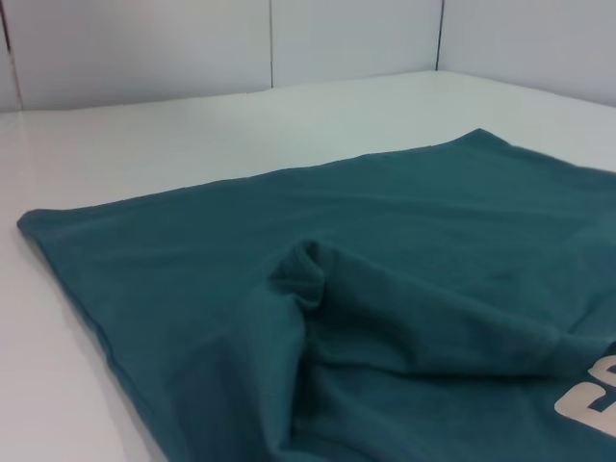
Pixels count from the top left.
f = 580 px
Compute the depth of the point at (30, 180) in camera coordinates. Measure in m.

0.584 meters

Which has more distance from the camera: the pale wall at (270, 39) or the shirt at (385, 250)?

The pale wall

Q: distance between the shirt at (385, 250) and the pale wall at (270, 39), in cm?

64.6 centimeters

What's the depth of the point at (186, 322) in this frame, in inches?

13.9 inches

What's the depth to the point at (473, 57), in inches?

44.8 inches

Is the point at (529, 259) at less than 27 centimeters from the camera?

No

